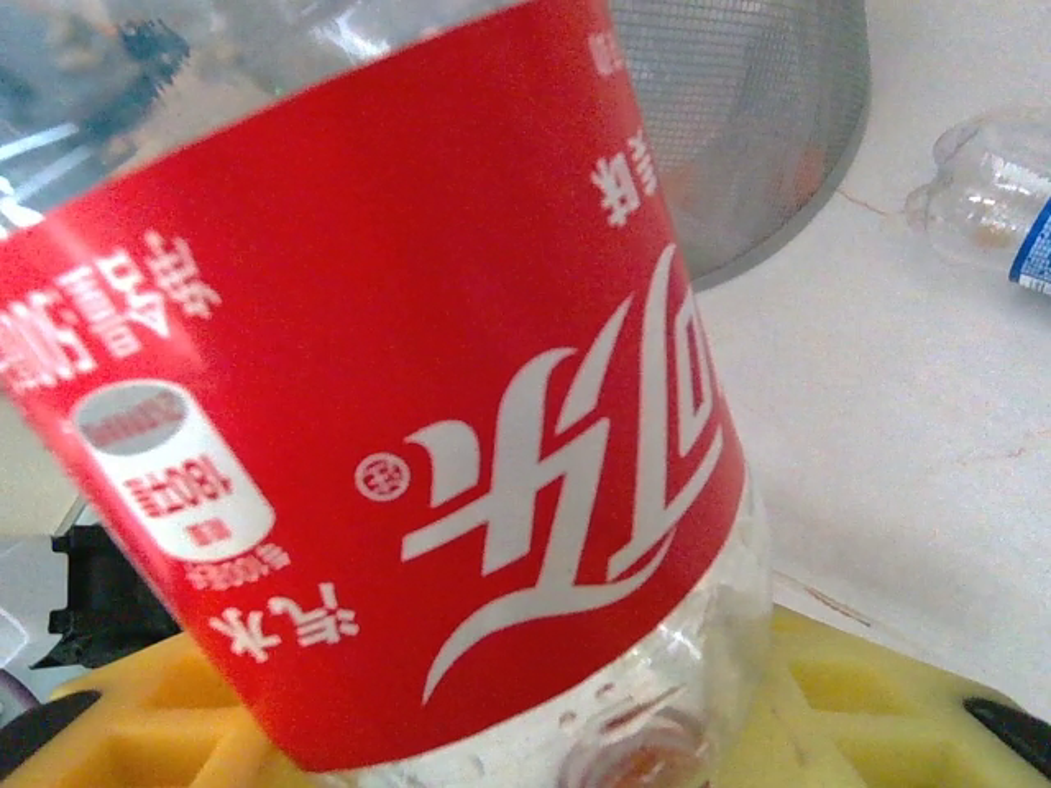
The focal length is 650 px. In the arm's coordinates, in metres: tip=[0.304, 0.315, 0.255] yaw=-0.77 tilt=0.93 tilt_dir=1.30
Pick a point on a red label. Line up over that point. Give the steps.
Red label: pixel (413, 412)
Spot straight below the gripper: (531, 624)
Error right in the image ≈ 0.019 m (measured in the arm's xy plane; from this camera angle, the point appears left of the landing spot)
Error up in the image ≈ 0.017 m
Image right, in the arm's axes = (cos(yaw), sin(yaw)) = (cos(-0.77), sin(-0.77)) = (0.718, -0.696)
Image up, in the arm's axes = (-sin(yaw), cos(yaw)) = (0.696, 0.718)
Move = error right * image right + error up * image up = 0.019 * (0.718, -0.696) + 0.017 * (0.696, 0.718) = (0.025, -0.001) m
Goal = tip + move = (0.304, 0.315) + (0.025, -0.001) = (0.329, 0.314) m
Length of the move = sqrt(0.025^2 + (-0.001)^2) = 0.025 m
Lined up before moving (within 0.02 m)? 0.025 >= 0.02, so no
